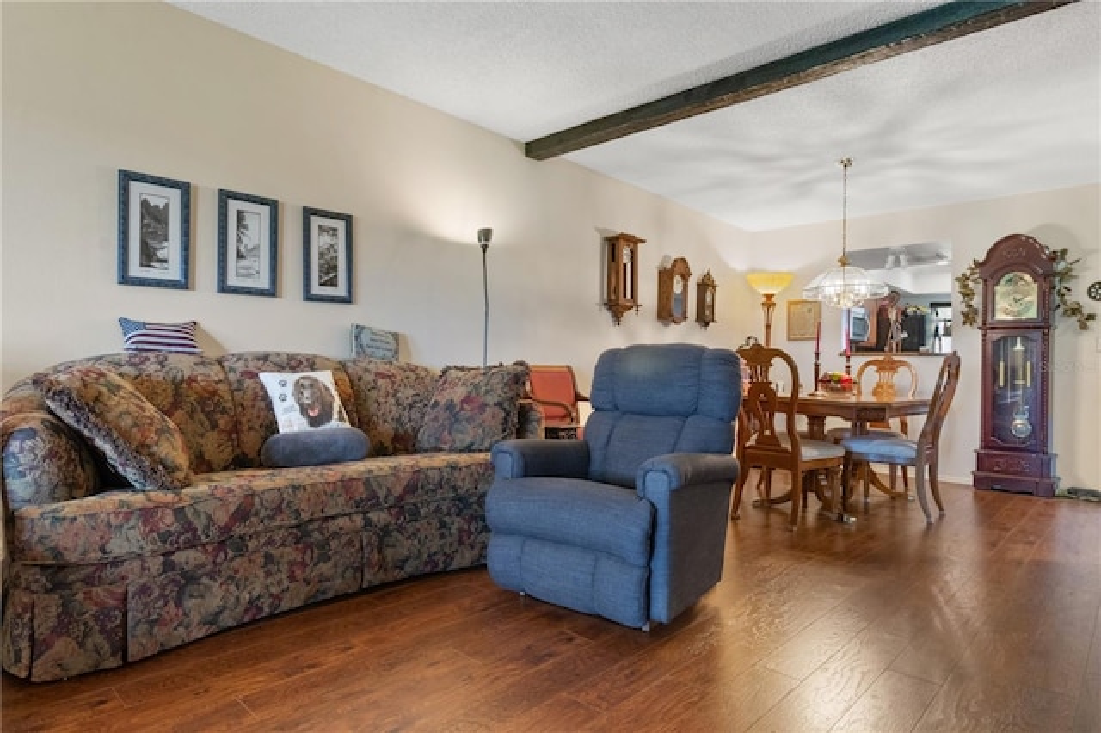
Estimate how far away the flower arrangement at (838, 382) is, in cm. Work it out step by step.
Endpoints: (818, 380), (854, 382)
True size ~ 26.5 cm
Apparent size = sqrt((854 - 818)**2 + (382 - 380)**2) = 36 px
Focal length ~ 620 px
Distance = focal length * true size / apparent size = 620 * 26.5 / 36 = 456.4 cm
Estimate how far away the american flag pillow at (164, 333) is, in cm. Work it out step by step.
Endpoints: (122, 334), (196, 337)
True size ~ 32.9 cm
Apparent size = sqrt((196 - 122)**2 + (337 - 334)**2) = 74 px
Distance = focal length * true size / apparent size = 620 * 32.9 / 74 = 275.6 cm
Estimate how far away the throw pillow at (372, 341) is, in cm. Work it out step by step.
Endpoints: (350, 343), (399, 343)
True size ~ 28.0 cm
Apparent size = 399 - 350 = 49 px
Distance = focal length * true size / apparent size = 620 * 28.0 / 49 = 354.3 cm
